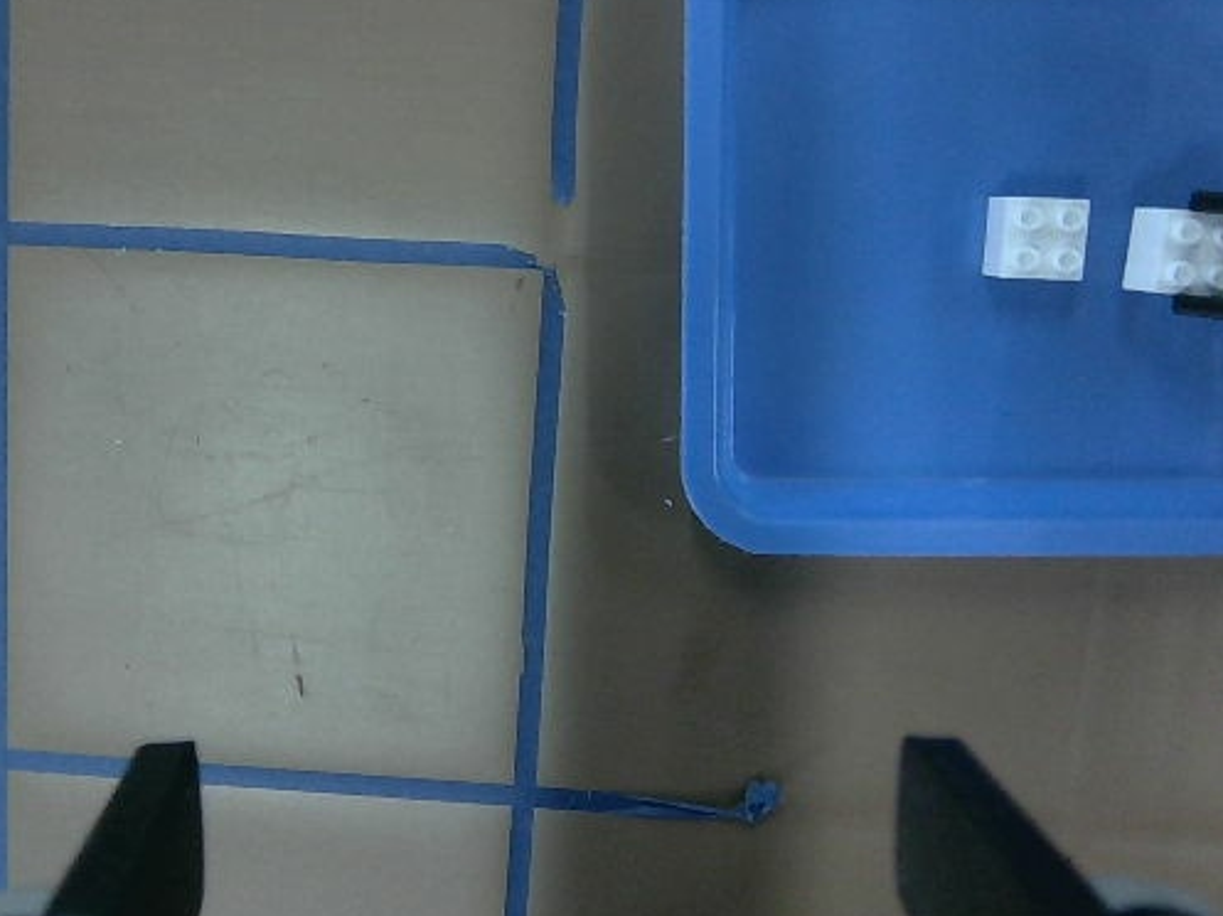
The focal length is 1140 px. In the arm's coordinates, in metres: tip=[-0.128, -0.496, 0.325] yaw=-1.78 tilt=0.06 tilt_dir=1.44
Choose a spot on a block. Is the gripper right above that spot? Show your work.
Block: at (1037, 237)
Going straight down, the gripper lands at: (539, 390)
Offset right in the picture ≈ 0.197 m
Offset up in the picture ≈ 0.065 m
Picture right, in the arm's axes = (cos(yaw), sin(yaw)) = (cos(-1.78), sin(-1.78)) = (-0.208, -0.978)
Picture up, in the arm's axes = (-sin(yaw), cos(yaw)) = (0.978, -0.208)
Move = offset right × picture right + offset up × picture up = 0.197 × (-0.208, -0.978) + 0.065 × (0.978, -0.208) = (0.023, -0.206) m
Target = tip + move = (-0.128, -0.496) + (0.023, -0.206) = (-0.105, -0.702) m
Length of the move = √(0.023² + (-0.206)²) = 0.207 m
Lined up (within 0.02 m)? 0.207 ≥ 0.02, so no
